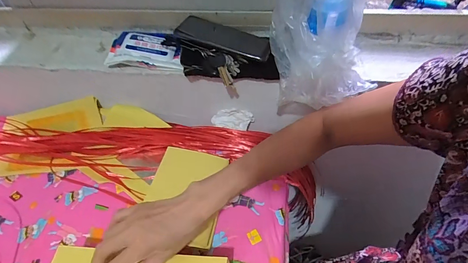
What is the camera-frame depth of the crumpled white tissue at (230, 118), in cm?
57.4
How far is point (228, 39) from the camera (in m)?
0.56
